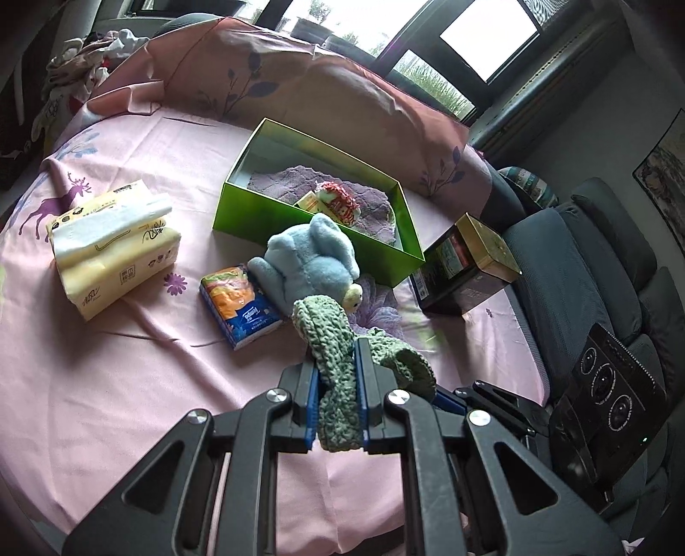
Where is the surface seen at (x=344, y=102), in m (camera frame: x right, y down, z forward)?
(0.002, -0.409, 0.506)

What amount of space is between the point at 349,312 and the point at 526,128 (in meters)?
1.543

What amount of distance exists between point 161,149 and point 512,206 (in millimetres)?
1158

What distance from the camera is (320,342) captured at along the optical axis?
0.100 metres

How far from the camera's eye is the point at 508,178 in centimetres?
99.9

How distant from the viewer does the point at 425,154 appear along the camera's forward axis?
25.43 inches

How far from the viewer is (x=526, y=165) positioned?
1.216 meters

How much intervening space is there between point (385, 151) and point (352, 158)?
240 mm

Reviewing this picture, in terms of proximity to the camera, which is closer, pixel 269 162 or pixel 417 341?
pixel 417 341

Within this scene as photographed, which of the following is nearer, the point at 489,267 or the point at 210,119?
the point at 489,267

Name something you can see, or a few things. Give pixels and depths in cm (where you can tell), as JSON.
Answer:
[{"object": "pink bed", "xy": [107, 385]}, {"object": "green box", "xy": [256, 218], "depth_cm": 27.3}]

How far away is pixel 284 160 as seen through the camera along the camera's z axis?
41.3 centimetres

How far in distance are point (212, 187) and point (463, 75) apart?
1457mm

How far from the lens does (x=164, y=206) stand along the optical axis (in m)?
0.189

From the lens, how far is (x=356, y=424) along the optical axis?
0.087m

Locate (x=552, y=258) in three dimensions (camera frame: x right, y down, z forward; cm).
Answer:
(79.4, -8.1, 76.1)

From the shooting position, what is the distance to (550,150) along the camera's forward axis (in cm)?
105.7

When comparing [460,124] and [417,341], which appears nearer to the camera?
[417,341]
